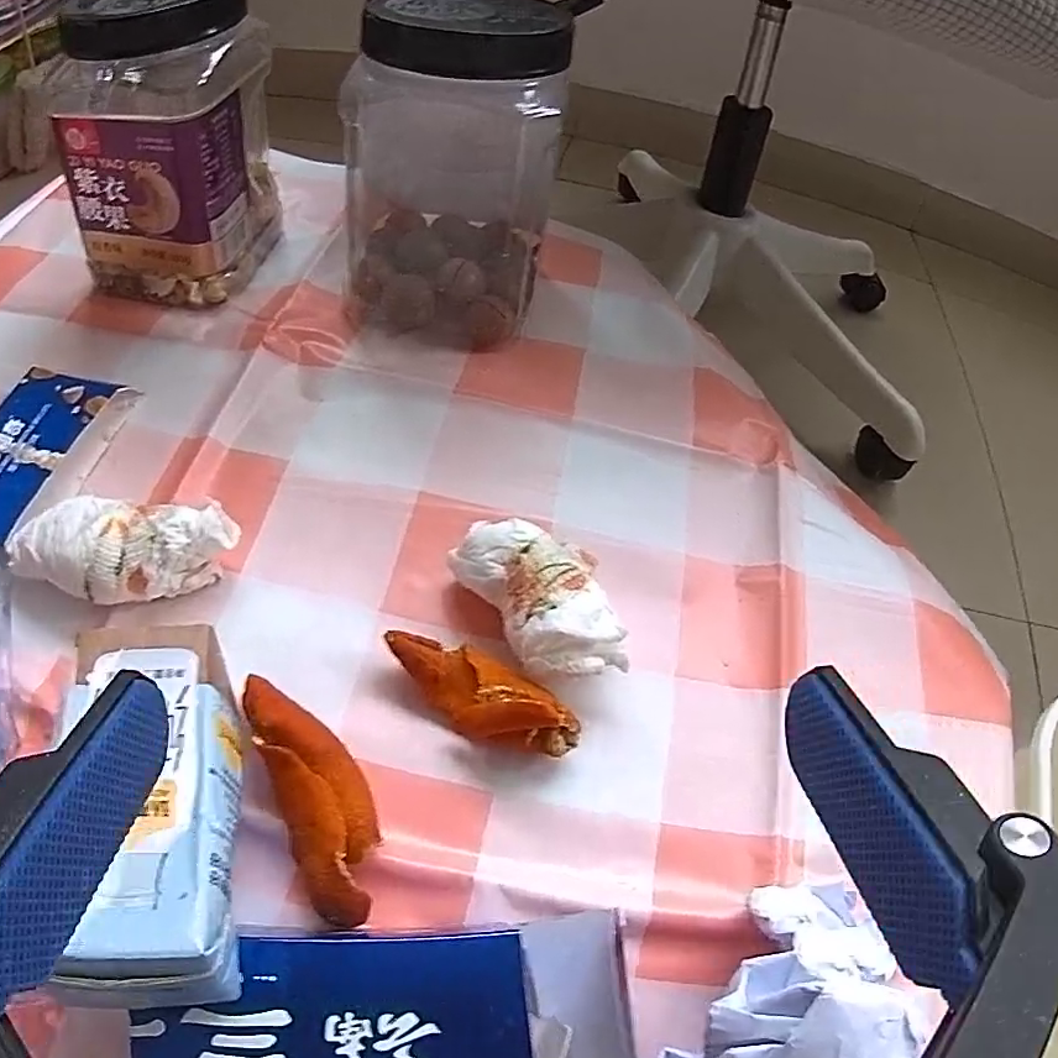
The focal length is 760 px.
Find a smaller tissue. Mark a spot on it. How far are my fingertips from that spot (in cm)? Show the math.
Where the fingertips would meet: at (486, 678), depth ~ 12.9 cm
Smaller tissue: at (559, 622), depth ~ 24.2 cm
Ahead = object depth - fingertip depth = 24.2 - 12.9 = 11.3 cm
Right of the fingertips ~ 2.4 cm
Down from the fingertips ~ 1.3 cm
Straight-line distance = sqrt(ahead**2 + right**2 + down**2) = sqrt(11.3**2 + 2.4**2 + 1.3**2) = 11.6 cm
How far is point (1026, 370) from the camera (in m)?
0.874
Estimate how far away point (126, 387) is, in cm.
31.8
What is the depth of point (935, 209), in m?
1.054
